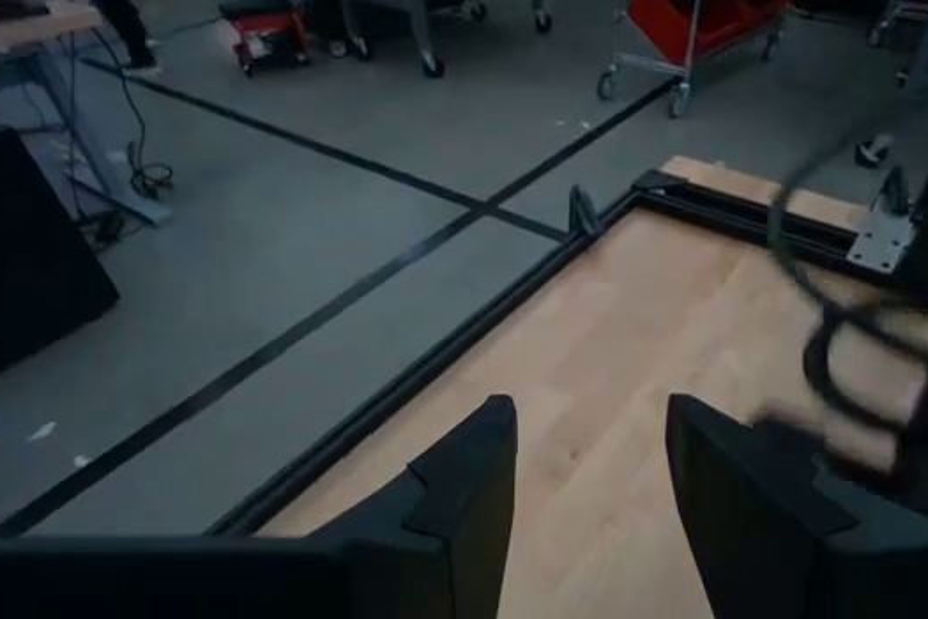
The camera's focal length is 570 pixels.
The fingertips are 33.3cm off the tabletop.
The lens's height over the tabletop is 42.0cm.
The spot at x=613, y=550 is 0.0cm above the tabletop.
